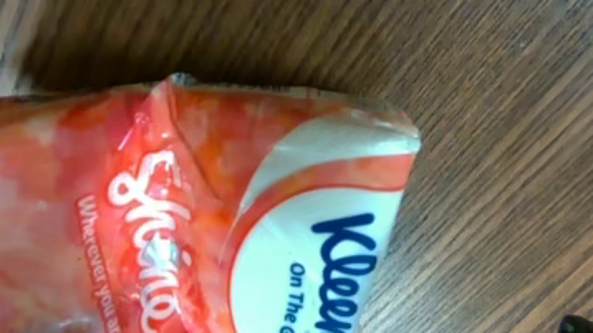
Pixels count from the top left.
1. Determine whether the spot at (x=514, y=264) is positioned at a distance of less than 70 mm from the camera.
Nope.
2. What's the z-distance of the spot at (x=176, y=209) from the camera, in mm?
80 mm.
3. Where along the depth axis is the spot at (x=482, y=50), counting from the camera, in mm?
96 mm.
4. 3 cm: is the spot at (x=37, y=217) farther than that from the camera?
Yep.
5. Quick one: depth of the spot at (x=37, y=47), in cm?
9.3 cm.
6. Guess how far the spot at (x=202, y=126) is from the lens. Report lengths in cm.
7.5 cm.
